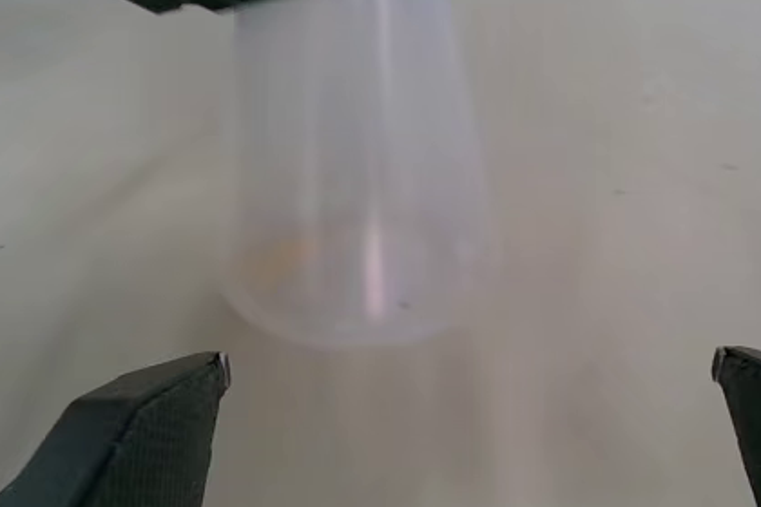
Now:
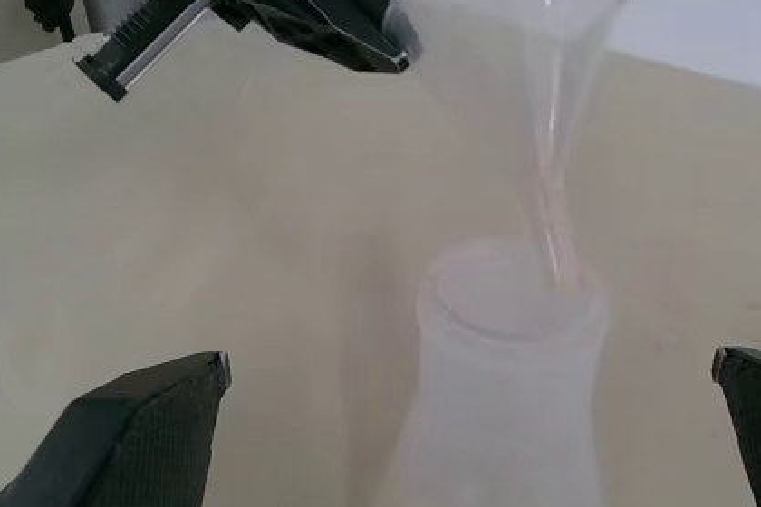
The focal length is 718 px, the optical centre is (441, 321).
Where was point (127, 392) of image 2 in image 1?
on the gripper
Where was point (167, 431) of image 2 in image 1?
on the gripper
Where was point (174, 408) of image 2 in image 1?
on the gripper
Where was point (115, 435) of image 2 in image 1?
on the gripper
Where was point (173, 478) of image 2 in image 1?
on the gripper
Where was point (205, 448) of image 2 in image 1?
on the gripper
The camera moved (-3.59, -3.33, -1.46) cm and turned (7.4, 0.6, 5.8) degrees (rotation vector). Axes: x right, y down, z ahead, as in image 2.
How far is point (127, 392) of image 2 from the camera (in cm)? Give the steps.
In image 1: it moves with the camera, so can't triangulate
Depth ≈ 7.5 cm
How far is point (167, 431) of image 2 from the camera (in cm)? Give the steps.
In image 1: it moves with the camera, so can't triangulate
Depth ≈ 7.8 cm
